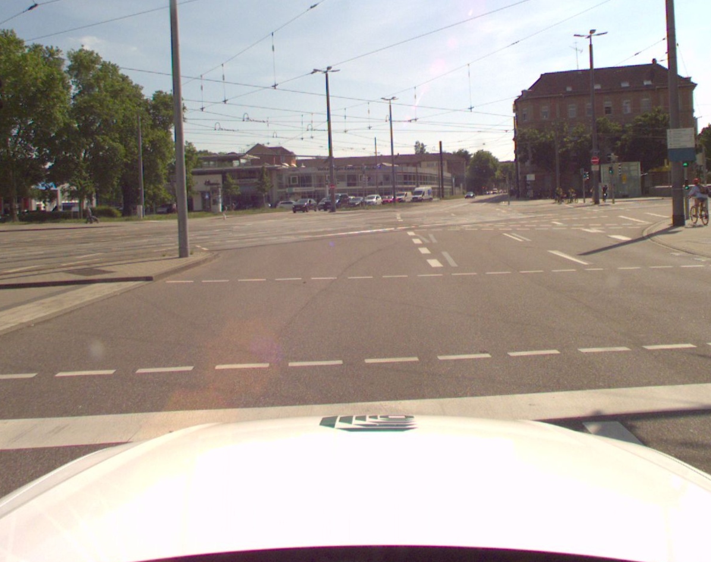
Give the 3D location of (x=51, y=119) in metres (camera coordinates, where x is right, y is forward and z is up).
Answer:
(-31.31, 58.13, 16.45)

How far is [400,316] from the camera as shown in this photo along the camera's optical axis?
24.4 feet

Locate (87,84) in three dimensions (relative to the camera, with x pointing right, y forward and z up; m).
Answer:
(-30.28, 63.22, 22.02)

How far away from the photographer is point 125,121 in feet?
214

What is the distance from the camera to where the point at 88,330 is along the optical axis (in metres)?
7.25

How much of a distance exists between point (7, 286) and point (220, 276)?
3.87 metres

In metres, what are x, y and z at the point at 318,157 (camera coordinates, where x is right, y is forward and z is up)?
(-3.44, 55.16, 11.96)

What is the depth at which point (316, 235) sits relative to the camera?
76.6 feet

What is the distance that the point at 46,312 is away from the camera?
27.0ft

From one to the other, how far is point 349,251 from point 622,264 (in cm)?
723

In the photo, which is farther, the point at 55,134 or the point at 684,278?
the point at 55,134

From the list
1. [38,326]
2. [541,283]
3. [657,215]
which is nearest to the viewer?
[38,326]

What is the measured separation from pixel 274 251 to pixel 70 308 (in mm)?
8852

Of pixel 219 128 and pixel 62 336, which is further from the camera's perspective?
pixel 219 128

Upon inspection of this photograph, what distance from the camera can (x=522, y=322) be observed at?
7.11 meters

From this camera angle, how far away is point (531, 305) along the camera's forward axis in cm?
806

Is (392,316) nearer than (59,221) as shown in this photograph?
Yes

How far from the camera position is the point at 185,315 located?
7.79 meters

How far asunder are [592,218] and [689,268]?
1817 centimetres

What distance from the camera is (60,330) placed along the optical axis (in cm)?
725

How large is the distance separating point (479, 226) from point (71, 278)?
17.8 meters

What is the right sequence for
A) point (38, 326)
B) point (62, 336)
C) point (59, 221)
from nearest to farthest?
point (62, 336) → point (38, 326) → point (59, 221)

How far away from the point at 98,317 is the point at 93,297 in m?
1.66
